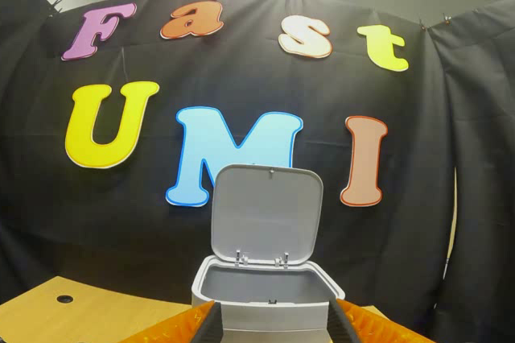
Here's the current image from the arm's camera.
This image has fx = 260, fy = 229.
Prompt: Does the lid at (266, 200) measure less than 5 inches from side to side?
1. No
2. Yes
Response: 1

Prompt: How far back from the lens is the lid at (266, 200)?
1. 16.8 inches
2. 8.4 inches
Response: 1

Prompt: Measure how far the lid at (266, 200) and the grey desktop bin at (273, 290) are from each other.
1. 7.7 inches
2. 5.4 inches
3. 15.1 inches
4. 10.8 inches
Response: 1

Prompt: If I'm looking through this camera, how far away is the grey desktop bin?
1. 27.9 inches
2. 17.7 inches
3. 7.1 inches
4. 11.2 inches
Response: 2

